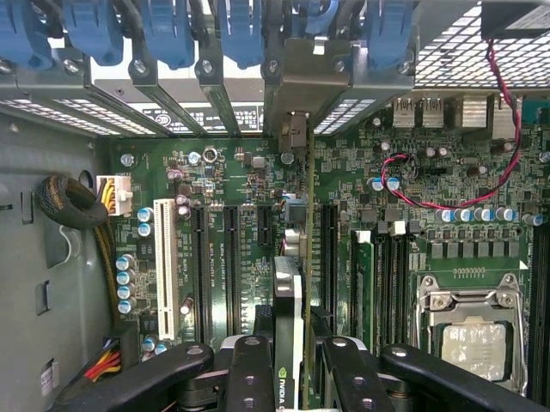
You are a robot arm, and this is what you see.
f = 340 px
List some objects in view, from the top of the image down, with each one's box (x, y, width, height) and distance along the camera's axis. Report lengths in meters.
blue plastic clip: [0, 0, 53, 70], 0.089 m
blue plastic clip: [218, 0, 47, 70], 0.092 m
blue plastic clip: [140, 0, 55, 70], 0.088 m
blue plastic clip: [63, 0, 61, 66], 0.088 m
blue plastic clip: [362, 0, 50, 70], 0.091 m
green motherboard: [111, 123, 439, 269], 0.221 m

